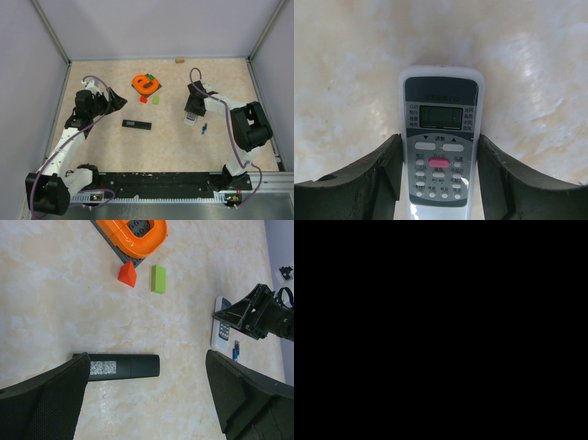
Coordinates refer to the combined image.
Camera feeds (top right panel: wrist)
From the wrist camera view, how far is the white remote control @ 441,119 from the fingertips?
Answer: 2.6 cm
